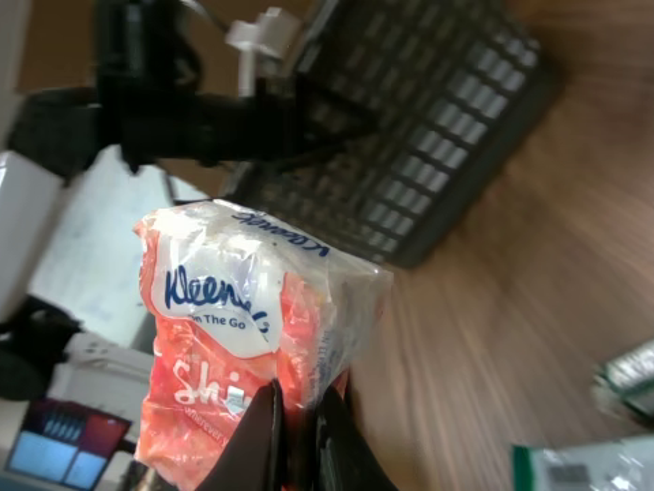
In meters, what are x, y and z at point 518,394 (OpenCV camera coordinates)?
(0.164, 0.128, 0.388)

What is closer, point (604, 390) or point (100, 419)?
point (604, 390)

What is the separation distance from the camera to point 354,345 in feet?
0.319

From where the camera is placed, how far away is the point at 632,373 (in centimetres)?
28.1

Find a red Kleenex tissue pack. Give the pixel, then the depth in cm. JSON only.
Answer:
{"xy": [250, 340], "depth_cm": 9.9}

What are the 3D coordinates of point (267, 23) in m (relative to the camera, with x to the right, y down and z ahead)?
(-0.050, -0.186, 0.366)

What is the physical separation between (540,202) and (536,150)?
0.259 ft

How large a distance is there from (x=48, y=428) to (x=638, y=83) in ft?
5.952

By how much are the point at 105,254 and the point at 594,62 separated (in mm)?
2823

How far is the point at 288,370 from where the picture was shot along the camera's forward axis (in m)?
0.086

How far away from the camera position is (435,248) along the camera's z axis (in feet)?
2.003

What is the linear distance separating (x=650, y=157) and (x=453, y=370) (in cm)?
26.2

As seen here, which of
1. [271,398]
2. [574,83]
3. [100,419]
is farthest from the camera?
[100,419]

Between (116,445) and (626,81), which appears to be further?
(116,445)

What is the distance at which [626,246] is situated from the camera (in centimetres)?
36.4

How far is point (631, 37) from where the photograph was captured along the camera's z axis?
463 mm

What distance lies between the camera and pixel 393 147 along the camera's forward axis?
53.6 centimetres

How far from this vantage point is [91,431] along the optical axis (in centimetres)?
149.5
